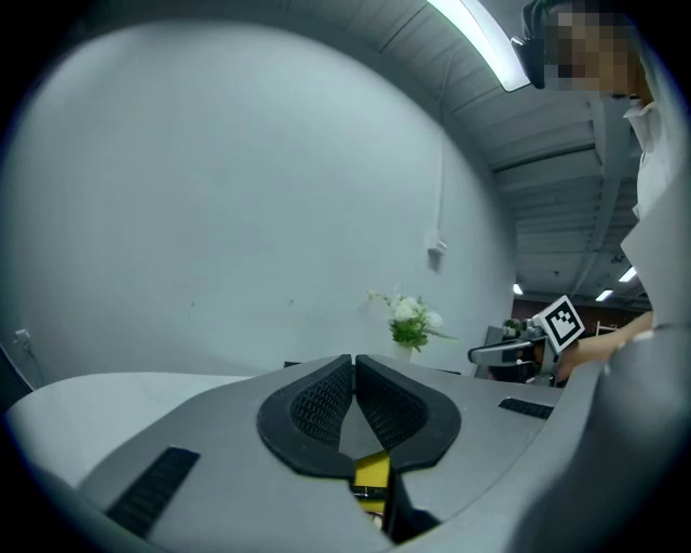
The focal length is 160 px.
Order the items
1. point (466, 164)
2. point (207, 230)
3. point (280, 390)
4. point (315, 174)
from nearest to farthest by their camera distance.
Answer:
point (280, 390), point (207, 230), point (315, 174), point (466, 164)

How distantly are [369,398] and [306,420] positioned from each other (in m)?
0.043

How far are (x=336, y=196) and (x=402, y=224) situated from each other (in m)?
0.275

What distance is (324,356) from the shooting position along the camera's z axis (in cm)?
45.9

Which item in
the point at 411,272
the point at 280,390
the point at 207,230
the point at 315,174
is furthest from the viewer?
the point at 411,272

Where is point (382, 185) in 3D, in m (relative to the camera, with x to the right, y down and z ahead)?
(0.125, -0.332, 0.542)

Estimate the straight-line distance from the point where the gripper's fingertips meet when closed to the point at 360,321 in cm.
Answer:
41.5

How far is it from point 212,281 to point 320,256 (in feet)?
0.938

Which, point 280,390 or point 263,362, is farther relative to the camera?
point 263,362

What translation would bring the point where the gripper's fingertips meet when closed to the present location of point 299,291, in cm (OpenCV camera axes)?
(-13.9, -1.3, 31.8)

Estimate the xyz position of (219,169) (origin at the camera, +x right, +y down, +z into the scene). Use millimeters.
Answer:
(-332, -277, 311)

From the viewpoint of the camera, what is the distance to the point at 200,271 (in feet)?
1.021

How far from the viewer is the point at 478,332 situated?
100.0 cm

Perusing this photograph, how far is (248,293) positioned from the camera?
367 mm

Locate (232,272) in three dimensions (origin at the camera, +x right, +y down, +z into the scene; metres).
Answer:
(-0.281, -0.009, 0.348)

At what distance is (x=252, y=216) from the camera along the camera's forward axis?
0.362m

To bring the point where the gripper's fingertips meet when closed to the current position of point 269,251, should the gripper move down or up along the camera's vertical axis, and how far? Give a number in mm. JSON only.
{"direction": "up", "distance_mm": 117}

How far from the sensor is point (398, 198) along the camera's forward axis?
0.579 meters

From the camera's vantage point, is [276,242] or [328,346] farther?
[328,346]

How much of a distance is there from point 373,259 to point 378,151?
0.423 meters

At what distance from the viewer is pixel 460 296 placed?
0.818 metres

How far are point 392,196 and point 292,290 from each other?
0.483m

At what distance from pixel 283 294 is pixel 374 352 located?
14.46 inches

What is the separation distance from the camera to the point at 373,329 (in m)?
0.537

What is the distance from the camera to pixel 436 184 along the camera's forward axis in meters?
0.694

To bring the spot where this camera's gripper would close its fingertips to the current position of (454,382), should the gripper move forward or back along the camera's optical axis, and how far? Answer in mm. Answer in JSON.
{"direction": "back", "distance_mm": 46}
